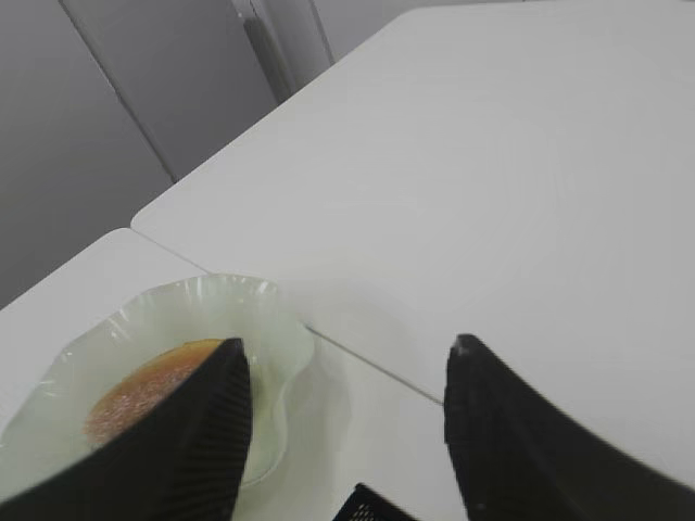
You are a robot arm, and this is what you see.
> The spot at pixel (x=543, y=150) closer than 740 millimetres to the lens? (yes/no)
Yes
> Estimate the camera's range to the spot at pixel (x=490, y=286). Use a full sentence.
In camera coordinates, the spot at pixel (x=490, y=286) has a depth of 38.8 centimetres.
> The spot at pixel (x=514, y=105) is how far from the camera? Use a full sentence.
From where the picture was taken, the spot at pixel (x=514, y=105) is about 56.8 centimetres away.
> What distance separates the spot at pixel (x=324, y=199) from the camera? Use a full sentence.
The z-distance from the camera to the spot at pixel (x=324, y=199) is 55.4 centimetres.
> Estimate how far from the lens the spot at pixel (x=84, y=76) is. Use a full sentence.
From the lens, the spot at pixel (x=84, y=76) is about 97.2 centimetres away.
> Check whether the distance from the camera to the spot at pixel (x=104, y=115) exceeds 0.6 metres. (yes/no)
Yes
